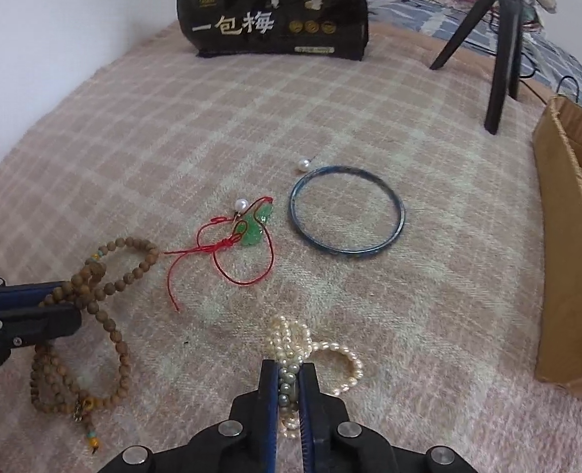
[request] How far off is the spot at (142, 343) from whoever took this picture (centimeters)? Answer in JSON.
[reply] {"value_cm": 14.7}
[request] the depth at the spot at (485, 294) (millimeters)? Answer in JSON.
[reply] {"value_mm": 147}
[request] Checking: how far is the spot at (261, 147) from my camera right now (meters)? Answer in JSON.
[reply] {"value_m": 0.226}
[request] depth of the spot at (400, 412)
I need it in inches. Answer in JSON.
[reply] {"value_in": 4.6}
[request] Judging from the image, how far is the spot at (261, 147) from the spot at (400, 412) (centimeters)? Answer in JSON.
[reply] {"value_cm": 19.8}
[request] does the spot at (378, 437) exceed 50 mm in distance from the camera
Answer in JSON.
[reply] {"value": true}
